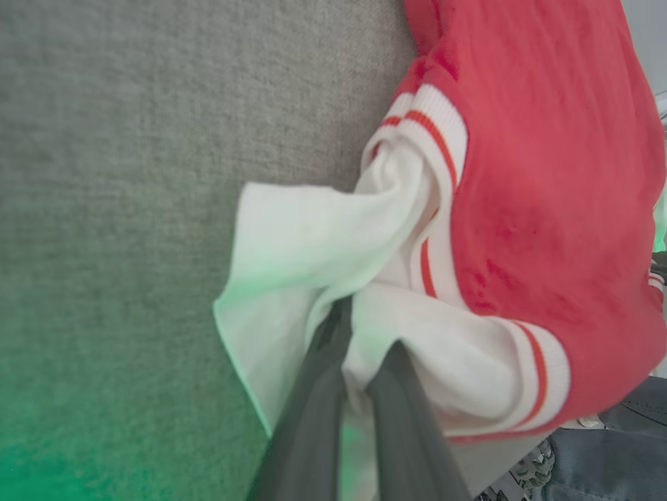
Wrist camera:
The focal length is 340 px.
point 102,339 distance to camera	6.5 cm
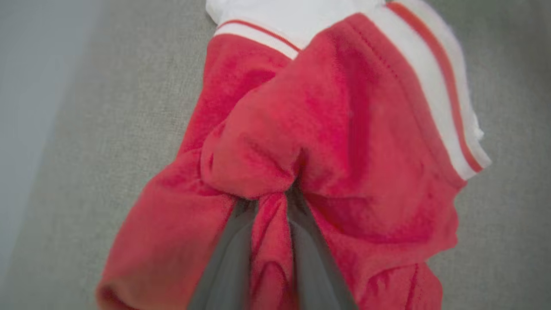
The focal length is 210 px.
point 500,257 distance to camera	13.3 cm
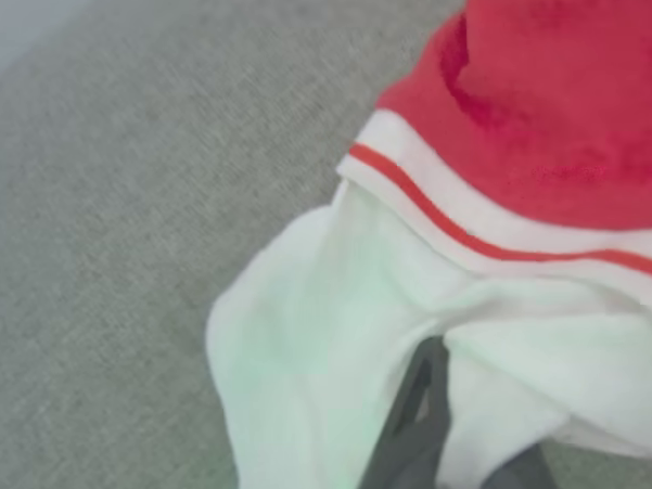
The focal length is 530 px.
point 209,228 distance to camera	16.9 cm
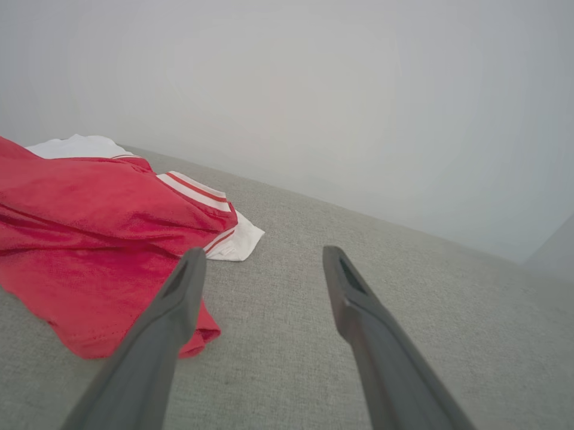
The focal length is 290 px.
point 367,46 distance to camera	46.1 cm
